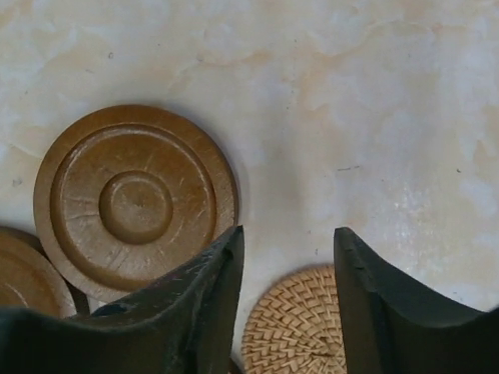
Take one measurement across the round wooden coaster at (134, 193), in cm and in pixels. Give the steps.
Actual size ≈ 10.8 cm
Opposite edges: (42, 244), (213, 142)
Apparent size = √((213 - 42)² + (244 - 142)²) = 199 px
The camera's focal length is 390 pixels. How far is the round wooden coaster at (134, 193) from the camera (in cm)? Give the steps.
Distance from the camera = focal length · actual size / apparent size = 390 · 10.8 / 199 = 21.2 cm
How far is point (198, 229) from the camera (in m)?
0.21
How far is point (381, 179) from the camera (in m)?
0.21
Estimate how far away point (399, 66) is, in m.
0.21
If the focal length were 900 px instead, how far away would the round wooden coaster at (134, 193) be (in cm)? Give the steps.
Distance from the camera = focal length · actual size / apparent size = 900 · 10.8 / 199 = 48.8 cm
